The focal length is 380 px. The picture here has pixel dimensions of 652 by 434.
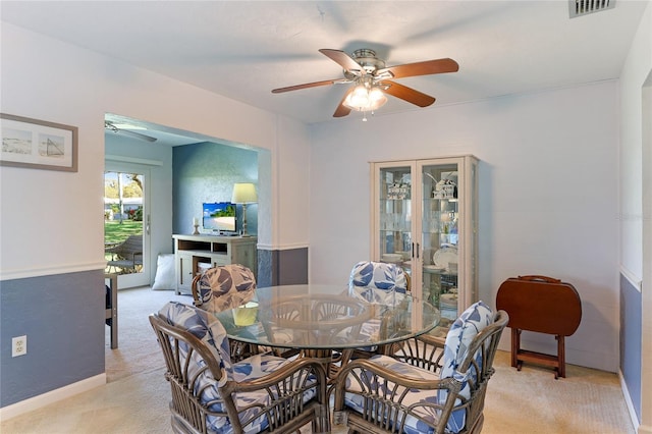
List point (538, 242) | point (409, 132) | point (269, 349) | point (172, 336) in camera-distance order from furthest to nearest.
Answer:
1. point (409, 132)
2. point (538, 242)
3. point (269, 349)
4. point (172, 336)

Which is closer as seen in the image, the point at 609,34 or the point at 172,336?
the point at 172,336

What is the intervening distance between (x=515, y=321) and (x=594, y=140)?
165 centimetres

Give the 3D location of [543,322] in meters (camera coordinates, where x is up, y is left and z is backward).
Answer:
(-0.82, -1.70, -2.99)

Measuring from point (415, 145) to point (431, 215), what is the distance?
0.80 metres

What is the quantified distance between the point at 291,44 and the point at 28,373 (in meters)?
2.64

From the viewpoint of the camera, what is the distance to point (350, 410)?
1.70 metres

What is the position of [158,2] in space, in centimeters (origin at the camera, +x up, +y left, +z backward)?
(113, 88, -202)

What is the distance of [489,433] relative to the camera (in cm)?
220

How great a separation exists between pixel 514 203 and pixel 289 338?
265 cm

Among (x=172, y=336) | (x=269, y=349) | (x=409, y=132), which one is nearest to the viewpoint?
(x=172, y=336)

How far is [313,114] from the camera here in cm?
424

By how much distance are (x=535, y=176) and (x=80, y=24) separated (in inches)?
142

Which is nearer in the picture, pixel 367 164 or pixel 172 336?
pixel 172 336

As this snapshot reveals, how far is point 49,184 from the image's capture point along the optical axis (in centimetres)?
248

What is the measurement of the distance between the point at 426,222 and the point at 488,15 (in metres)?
2.00

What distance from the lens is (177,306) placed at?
1.50 metres

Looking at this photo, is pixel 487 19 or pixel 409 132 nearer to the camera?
pixel 487 19

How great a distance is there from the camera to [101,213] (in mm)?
2758

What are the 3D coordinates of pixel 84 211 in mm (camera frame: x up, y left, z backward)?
(39, 1673, -2654)

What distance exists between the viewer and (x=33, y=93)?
7.88ft

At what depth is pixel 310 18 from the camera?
2158 mm

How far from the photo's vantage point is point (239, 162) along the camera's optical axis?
602cm
